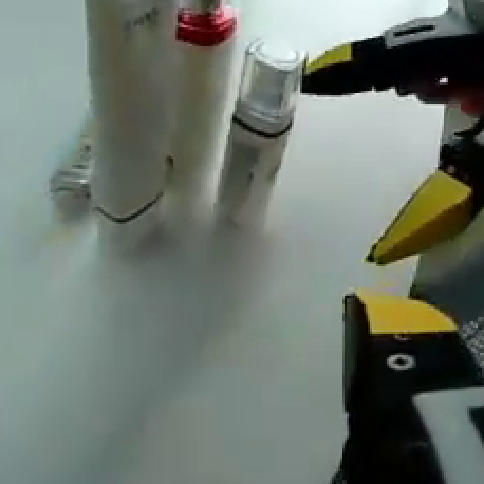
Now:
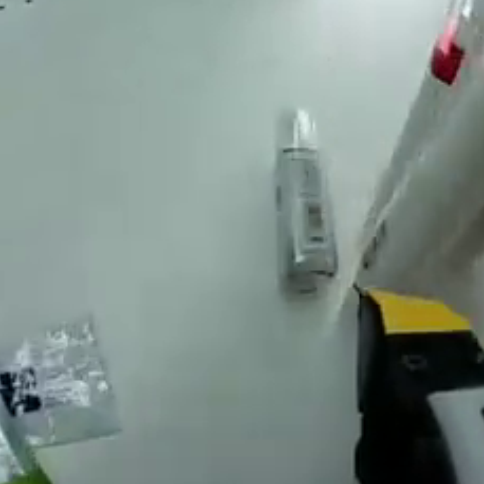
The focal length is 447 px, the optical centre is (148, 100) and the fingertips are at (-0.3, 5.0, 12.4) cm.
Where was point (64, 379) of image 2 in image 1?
out of view
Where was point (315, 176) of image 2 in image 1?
[94, 124]
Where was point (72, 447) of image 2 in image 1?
out of view
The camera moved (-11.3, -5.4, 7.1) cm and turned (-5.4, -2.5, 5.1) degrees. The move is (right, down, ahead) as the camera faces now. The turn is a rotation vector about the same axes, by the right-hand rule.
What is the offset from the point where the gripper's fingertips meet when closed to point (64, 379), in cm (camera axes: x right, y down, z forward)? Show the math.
In image 1: out of view, so can't triangulate
Depth ~ 18.1 cm
Right of the camera ~ -4.0 cm
Down from the camera ~ 13.4 cm
From the fingertips = (right, down, depth) - fingertips = (-4.0, 13.4, 18.1) - (-0.3, 5.0, 12.4) = (-3.7, 8.4, 5.7) cm
If I closed now, would that point be between the fingertips? no
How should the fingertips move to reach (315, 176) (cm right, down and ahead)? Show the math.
In image 1: (94, 124)
Lens distortion: large, but it mostly cancels out here
Corrected for the turn = (94, 124) rotated by (5.4, 2.5, -5.1) degrees = (114, 86)
Parallax in x = 114 - 315 = -201 px
Pixels from centre = 114 - 148 = -34 px
Depth = (focal length * move right - pixels from centre * move ahead) / parallax = (447 * (-11.3) - (-34) * 7.1) / (-201) = (-5051.1 - (-241.4)) / (-201) = -4809.7 / (-201) = 23.9 cm
Right of the camera ~ 9.5 cm
Down from the camera ~ 4.3 cm
From the fingertips = (right, down, depth) - fingertips = (9.5, 4.3, 23.9) - (-0.3, 5.0, 12.4) = (9.8, -0.7, 11.5) cm
If I closed now, would that point be between the fingertips? no
